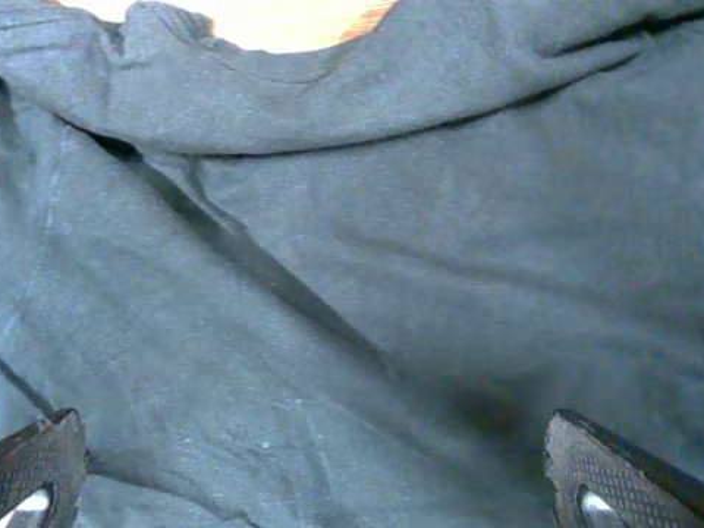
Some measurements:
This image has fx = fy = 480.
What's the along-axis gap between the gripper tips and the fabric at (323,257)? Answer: about 13 cm
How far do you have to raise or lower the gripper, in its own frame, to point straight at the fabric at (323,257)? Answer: 2 cm down
